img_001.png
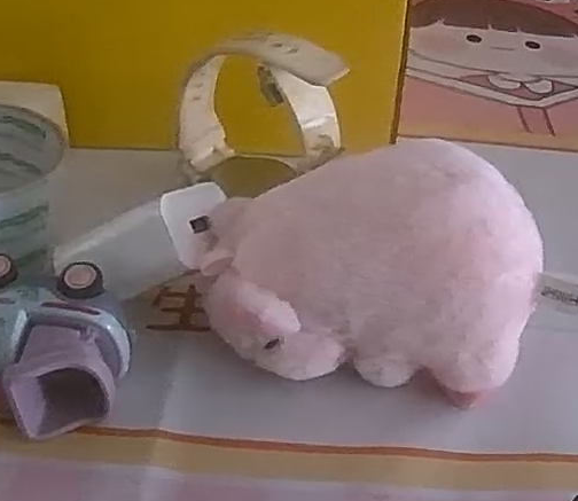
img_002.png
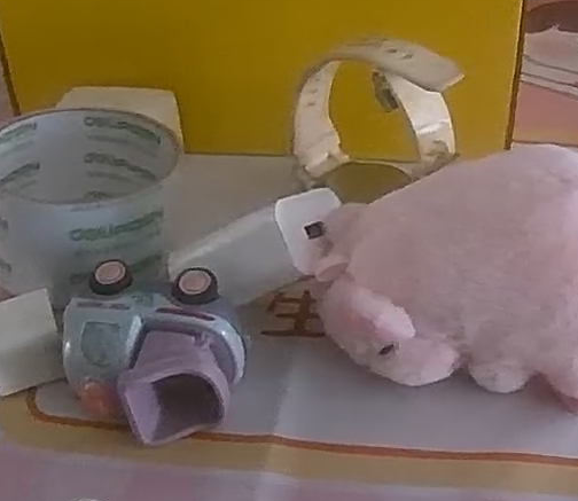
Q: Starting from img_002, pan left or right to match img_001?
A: right
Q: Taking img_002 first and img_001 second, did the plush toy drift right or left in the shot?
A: left
